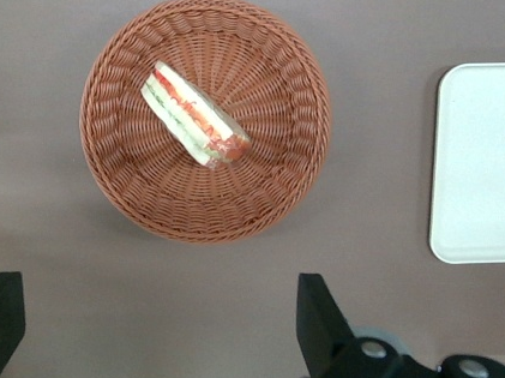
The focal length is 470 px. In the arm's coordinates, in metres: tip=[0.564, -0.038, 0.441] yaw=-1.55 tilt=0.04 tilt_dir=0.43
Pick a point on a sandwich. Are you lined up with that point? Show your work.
Sandwich: pixel (193, 117)
Going straight down, the gripper lands at: (190, 141)
Offset right in the picture ≈ 0.003 m
Offset up in the picture ≈ 0.024 m
Picture right, in the arm's axes = (cos(yaw), sin(yaw)) = (cos(-1.55), sin(-1.55)) = (0.021, -1.000)
Picture up, in the arm's axes = (-sin(yaw), cos(yaw)) = (1.000, 0.021)
Move = offset right × picture right + offset up × picture up = 0.003 × (0.021, -1.000) + 0.024 × (1.000, 0.021) = (0.024, -0.002) m
Goal = tip + move = (0.564, -0.038) + (0.024, -0.002) = (0.588, -0.040) m
Length of the move = √(0.024² + (-0.002)²) = 0.024 m
Lined up (within 0.02 m)? 0.024 ≥ 0.02, so no
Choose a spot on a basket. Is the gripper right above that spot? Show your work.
Basket: pixel (124, 185)
Going straight down, the gripper lands at: (190, 141)
Offset right in the picture ≈ -0.085 m
Offset up in the picture ≈ -0.067 m
Picture right, in the arm's axes = (cos(yaw), sin(yaw)) = (cos(-1.55), sin(-1.55)) = (0.021, -1.000)
Picture up, in the arm's axes = (-sin(yaw), cos(yaw)) = (1.000, 0.021)
Move = offset right × picture right + offset up × picture up = -0.085 × (0.021, -1.000) + (-0.067) × (1.000, 0.021) = (-0.069, 0.084) m
Goal = tip + move = (0.564, -0.038) + (-0.069, 0.084) = (0.495, 0.046) m
Length of the move = √((-0.069)² + 0.084²) = 0.109 m
Lined up (within 0.02 m)? 0.109 ≥ 0.02, so no
